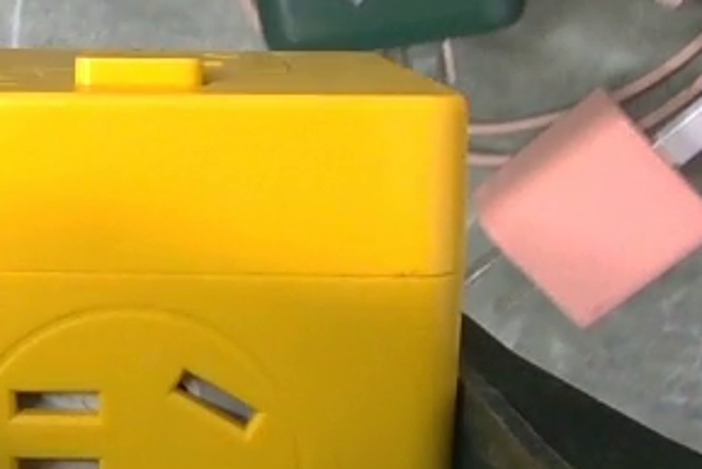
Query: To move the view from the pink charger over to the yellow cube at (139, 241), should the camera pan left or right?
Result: Left.
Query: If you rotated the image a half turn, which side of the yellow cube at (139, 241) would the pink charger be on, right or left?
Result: Left.
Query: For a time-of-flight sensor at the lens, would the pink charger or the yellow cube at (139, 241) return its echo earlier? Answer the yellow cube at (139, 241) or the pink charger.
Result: The yellow cube.
